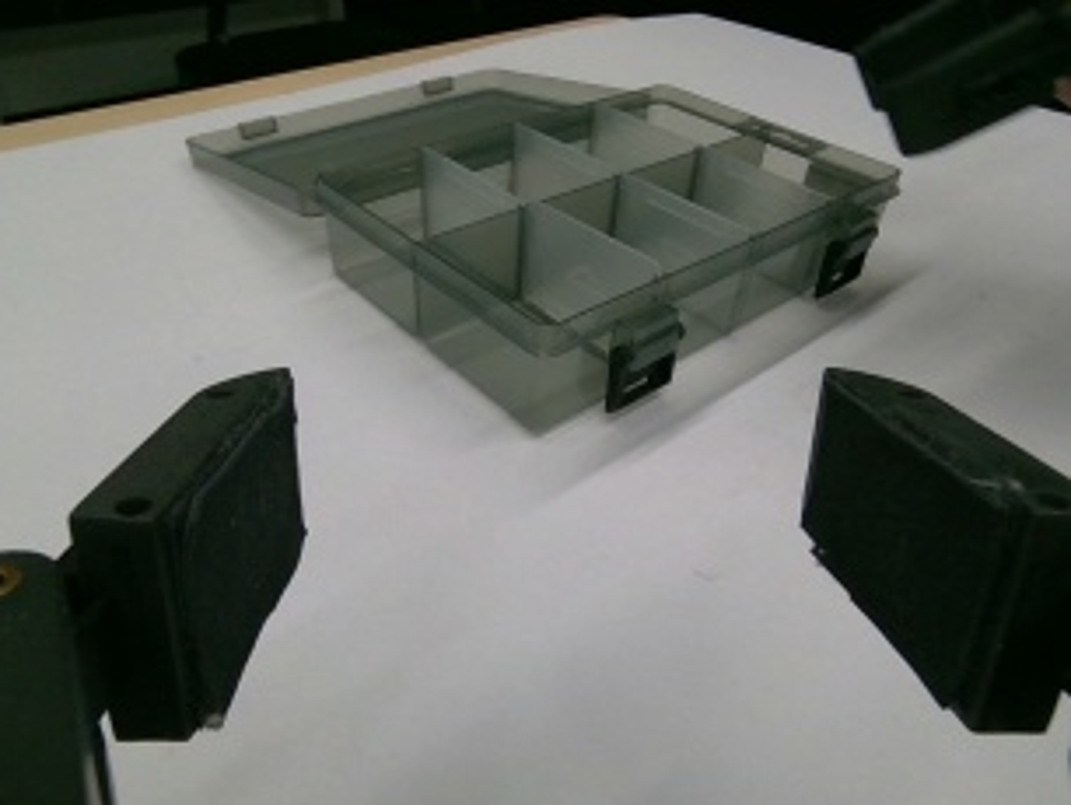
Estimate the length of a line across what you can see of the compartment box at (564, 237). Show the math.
Real span: about 22.0 cm
Opposite edges: (353, 285), (886, 165)
Span in pixels = sqrt((886 - 353)^2 + (285 - 165)^2) = 546 px
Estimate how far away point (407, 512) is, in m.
0.212
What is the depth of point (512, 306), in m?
0.217
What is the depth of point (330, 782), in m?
0.155
